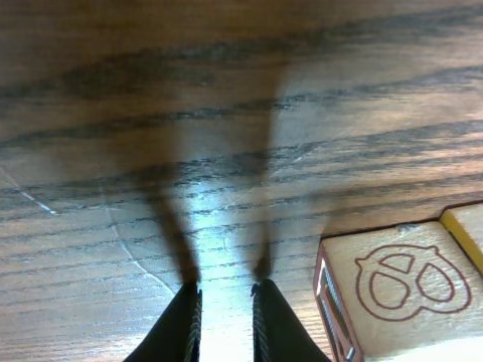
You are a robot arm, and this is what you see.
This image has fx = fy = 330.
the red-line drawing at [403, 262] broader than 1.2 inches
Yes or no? no
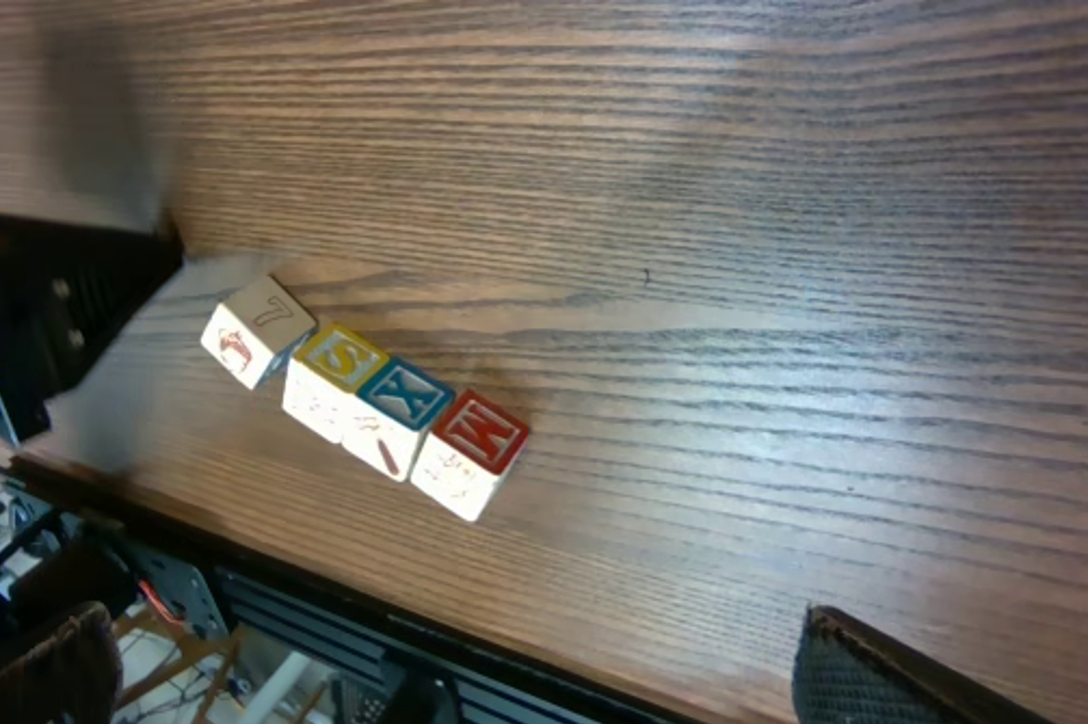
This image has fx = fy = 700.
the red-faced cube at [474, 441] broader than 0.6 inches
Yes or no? yes
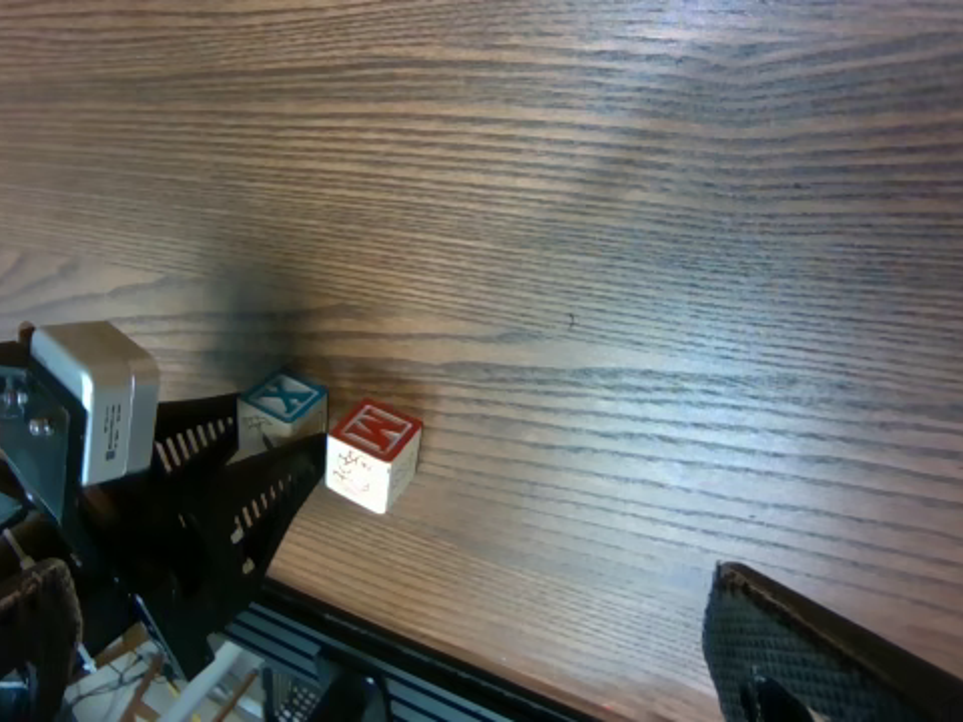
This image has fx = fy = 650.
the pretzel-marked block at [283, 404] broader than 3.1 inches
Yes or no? no
